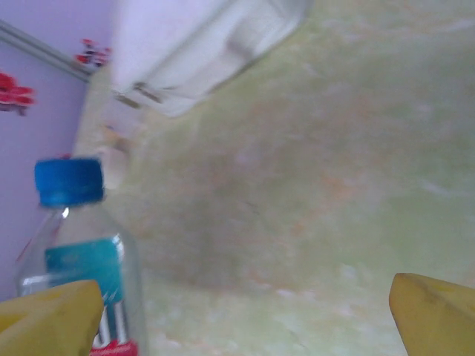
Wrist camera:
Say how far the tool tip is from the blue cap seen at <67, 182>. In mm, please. 101 millimetres
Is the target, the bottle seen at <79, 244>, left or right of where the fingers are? Left
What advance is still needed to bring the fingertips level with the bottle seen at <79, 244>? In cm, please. 5.0 centimetres
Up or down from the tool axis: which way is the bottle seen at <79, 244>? Down
